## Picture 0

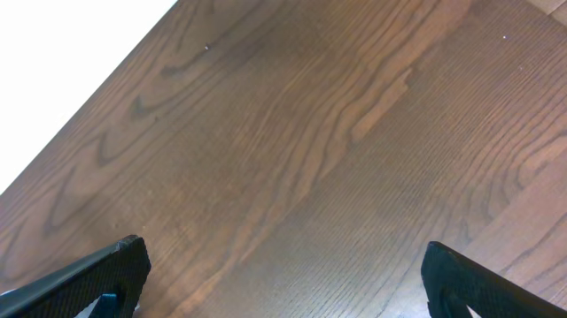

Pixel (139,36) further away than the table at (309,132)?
yes
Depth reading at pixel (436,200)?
35.3 cm
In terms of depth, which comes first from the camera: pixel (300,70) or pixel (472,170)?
pixel (472,170)
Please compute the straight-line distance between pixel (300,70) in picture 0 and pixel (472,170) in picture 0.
25.4 cm
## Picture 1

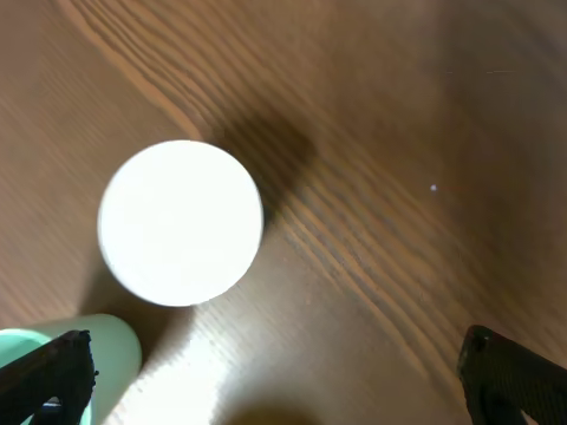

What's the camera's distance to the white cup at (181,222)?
18.3 cm
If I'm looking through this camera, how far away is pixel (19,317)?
26.8 cm
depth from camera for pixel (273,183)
26.9 cm
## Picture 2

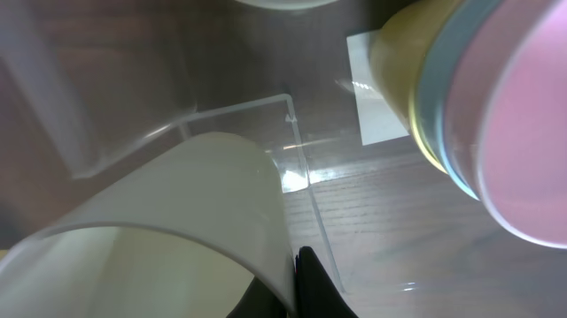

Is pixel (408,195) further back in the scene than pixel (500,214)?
yes
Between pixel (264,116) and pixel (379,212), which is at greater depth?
pixel (379,212)
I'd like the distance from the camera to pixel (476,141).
7.0 cm
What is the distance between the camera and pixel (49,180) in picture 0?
45.9 cm
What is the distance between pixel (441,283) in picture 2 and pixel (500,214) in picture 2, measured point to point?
22.7 cm
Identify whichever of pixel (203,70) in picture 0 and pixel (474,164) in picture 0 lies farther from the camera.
pixel (203,70) in picture 0
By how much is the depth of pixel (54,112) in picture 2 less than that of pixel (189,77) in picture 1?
8.0 cm
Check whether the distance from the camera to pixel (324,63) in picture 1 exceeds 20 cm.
yes
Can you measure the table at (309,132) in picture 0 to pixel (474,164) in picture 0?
20.8 cm
